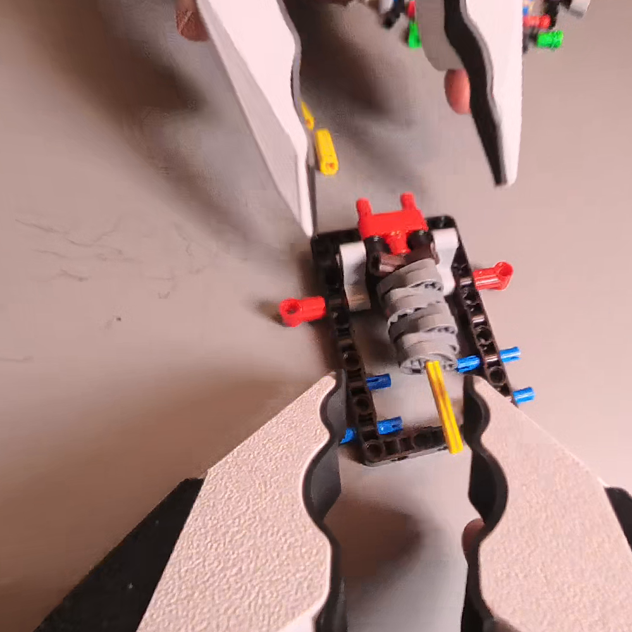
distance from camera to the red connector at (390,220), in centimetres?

18.0 cm.

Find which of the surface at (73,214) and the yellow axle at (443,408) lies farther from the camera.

The surface at (73,214).

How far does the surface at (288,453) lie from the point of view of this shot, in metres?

0.100 m.

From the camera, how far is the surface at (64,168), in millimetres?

237 mm.

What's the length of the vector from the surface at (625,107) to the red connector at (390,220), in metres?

0.152 m.

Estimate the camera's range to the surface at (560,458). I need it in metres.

0.088 m.

